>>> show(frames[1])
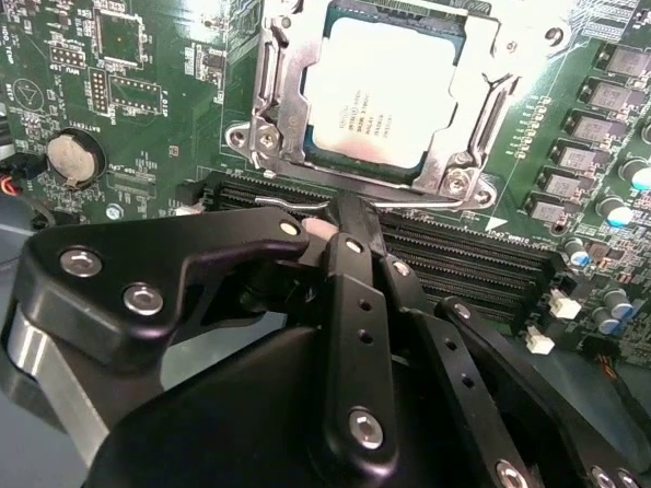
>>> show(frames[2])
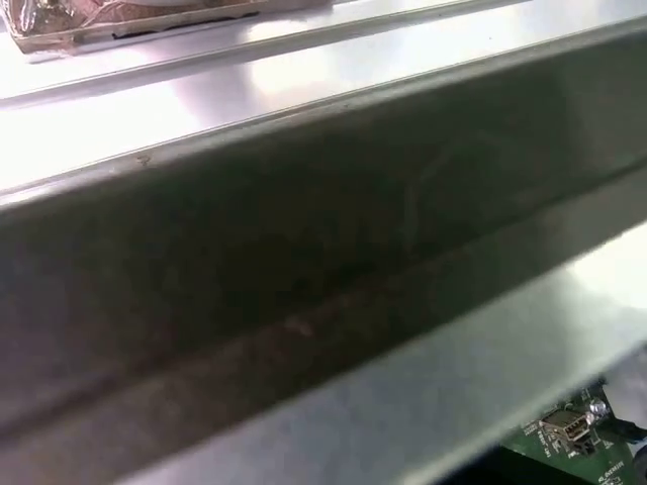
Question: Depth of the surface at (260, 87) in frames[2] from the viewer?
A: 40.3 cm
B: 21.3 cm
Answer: B

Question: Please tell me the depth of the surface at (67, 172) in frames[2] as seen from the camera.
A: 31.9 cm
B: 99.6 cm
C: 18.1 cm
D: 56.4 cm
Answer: C

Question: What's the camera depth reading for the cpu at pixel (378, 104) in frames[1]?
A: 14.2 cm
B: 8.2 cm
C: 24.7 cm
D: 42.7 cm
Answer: A

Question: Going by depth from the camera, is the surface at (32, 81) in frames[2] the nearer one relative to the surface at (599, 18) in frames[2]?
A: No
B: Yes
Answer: B

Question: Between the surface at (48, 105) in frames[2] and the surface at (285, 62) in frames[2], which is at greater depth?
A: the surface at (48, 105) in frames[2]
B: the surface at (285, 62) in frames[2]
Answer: B

